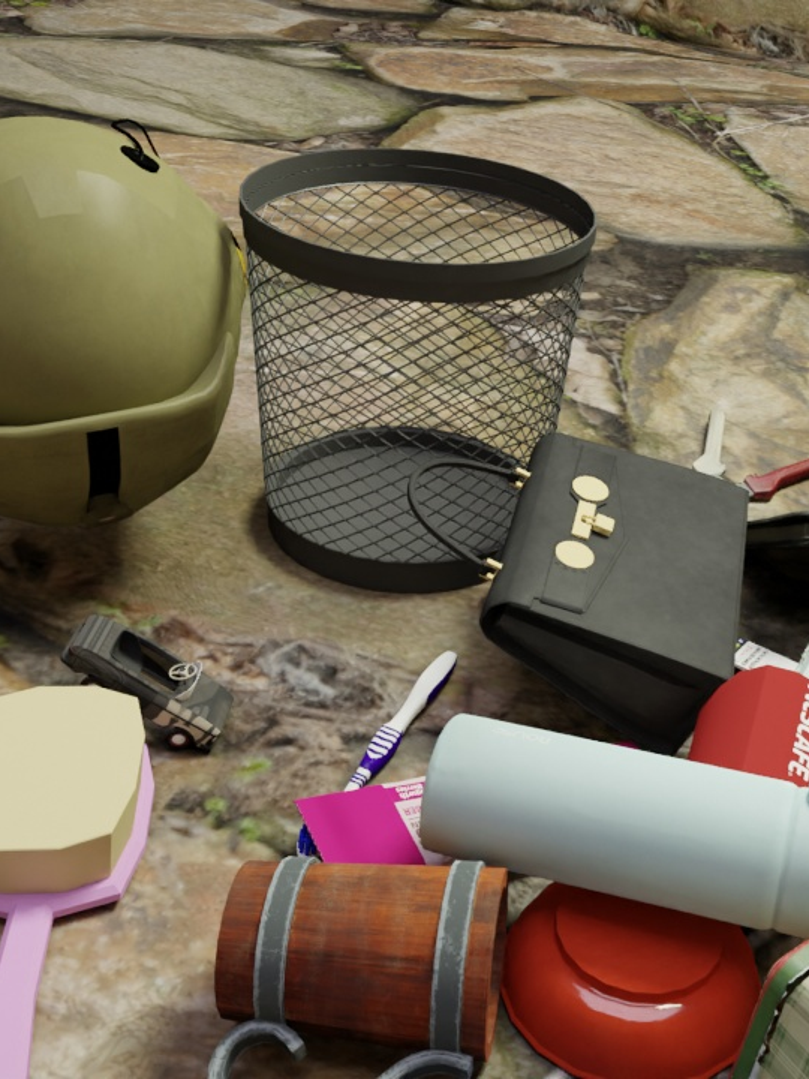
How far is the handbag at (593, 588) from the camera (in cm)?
80.0
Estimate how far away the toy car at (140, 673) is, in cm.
73.1
